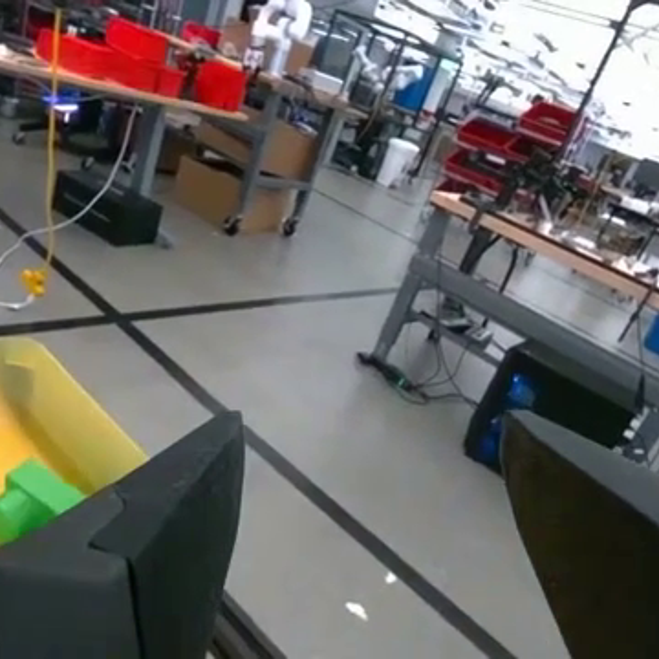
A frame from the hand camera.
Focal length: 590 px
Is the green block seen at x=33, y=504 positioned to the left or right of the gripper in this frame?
Left.
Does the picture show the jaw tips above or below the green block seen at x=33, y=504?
Above.
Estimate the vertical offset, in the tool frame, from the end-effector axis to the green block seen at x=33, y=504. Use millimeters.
149 millimeters down.
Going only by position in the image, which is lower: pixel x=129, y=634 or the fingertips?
Pixel x=129, y=634.
